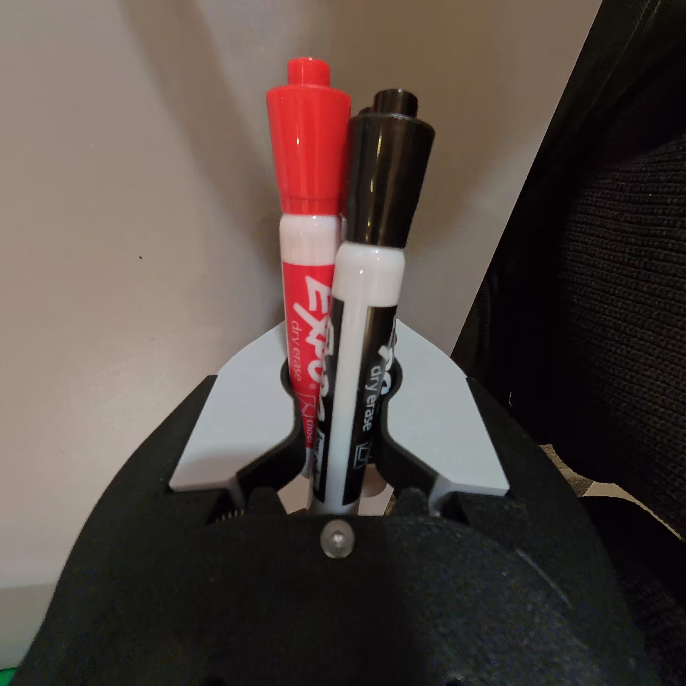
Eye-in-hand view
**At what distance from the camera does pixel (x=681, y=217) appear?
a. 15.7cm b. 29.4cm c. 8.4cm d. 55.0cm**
a

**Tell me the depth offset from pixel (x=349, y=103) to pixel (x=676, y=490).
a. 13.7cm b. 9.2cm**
b

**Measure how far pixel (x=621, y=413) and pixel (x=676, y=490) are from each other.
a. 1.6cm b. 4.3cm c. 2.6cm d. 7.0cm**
b

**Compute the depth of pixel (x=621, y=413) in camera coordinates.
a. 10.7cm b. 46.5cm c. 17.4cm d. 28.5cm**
c

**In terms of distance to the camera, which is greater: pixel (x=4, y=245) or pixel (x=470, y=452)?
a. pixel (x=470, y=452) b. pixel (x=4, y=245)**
b

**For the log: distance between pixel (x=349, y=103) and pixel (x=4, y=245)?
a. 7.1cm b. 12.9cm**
b

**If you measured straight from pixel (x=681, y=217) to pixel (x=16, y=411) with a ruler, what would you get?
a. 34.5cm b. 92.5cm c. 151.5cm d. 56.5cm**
a

